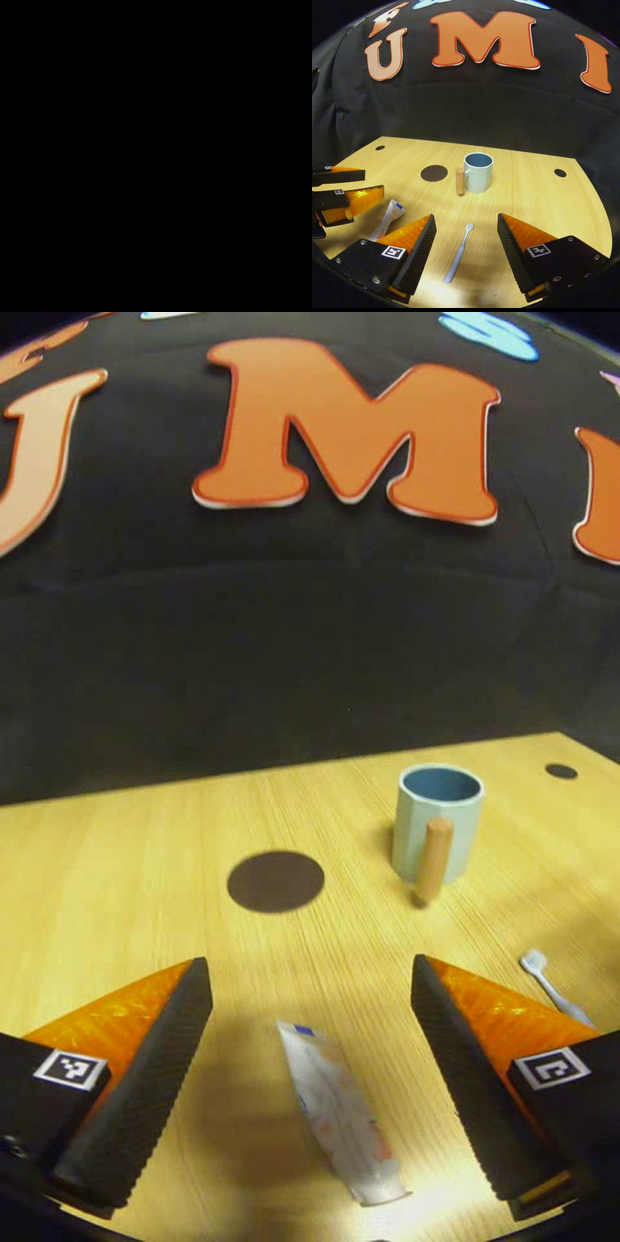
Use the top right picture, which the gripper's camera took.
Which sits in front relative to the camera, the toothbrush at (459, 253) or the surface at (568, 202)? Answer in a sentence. The toothbrush at (459, 253) is closer to the camera.
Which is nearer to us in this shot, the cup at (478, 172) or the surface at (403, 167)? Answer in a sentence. The cup at (478, 172) is closer to the camera.
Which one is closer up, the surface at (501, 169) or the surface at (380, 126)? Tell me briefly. Should be the surface at (501, 169).
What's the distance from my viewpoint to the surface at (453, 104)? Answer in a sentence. I'd estimate 48.2cm.
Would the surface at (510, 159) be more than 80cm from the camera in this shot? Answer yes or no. No.
